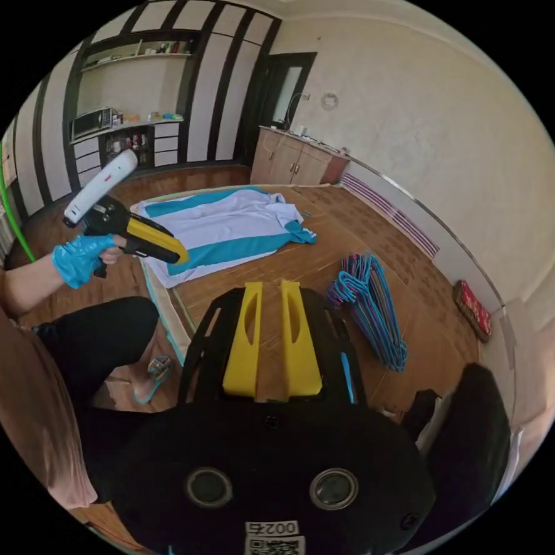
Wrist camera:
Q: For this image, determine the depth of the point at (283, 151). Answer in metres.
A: The depth is 1.82 m.
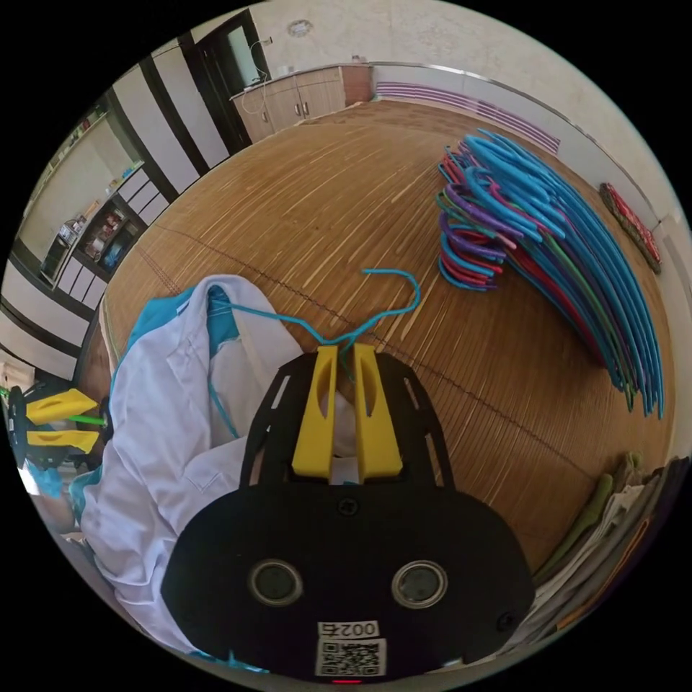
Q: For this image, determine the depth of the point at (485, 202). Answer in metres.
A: The depth is 0.10 m.
